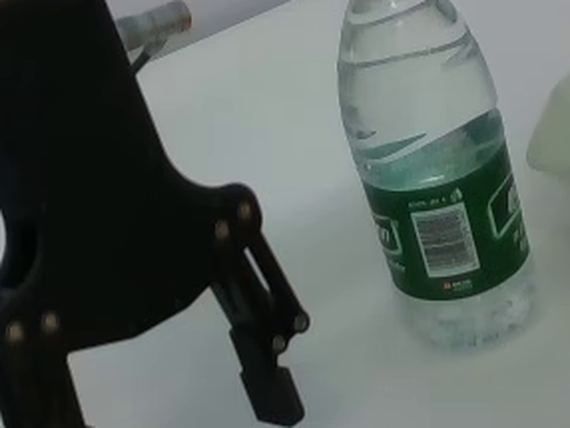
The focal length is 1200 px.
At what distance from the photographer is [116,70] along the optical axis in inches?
13.54

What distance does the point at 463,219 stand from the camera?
46.3 cm

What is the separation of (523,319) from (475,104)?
0.327 ft

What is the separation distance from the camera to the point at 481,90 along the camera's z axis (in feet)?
1.489

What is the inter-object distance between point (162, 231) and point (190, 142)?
1.342 feet

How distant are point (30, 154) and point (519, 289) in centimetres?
23.1

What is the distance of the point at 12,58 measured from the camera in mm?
329

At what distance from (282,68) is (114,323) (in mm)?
490

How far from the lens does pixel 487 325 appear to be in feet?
1.608

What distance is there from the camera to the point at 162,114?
0.821m

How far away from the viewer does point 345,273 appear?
0.582 m

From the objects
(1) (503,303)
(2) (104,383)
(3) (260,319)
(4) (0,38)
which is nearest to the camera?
(4) (0,38)

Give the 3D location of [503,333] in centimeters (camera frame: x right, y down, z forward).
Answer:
(9.0, 4.9, 49.4)

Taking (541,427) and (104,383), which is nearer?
(541,427)

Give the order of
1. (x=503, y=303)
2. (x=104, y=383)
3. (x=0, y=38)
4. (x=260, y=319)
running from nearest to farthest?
(x=0, y=38)
(x=260, y=319)
(x=503, y=303)
(x=104, y=383)

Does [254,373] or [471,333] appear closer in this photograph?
[254,373]

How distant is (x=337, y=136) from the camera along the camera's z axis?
0.713m

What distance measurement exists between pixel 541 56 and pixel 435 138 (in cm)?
29.6

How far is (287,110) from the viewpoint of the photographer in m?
0.766

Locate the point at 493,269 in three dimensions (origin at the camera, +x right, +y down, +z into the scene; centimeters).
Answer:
(8.3, 2.2, 47.7)

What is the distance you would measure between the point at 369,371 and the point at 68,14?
0.763ft

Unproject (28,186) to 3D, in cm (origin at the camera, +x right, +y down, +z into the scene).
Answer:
(-7.1, -0.8, 33.9)

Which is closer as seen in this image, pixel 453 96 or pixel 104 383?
pixel 453 96
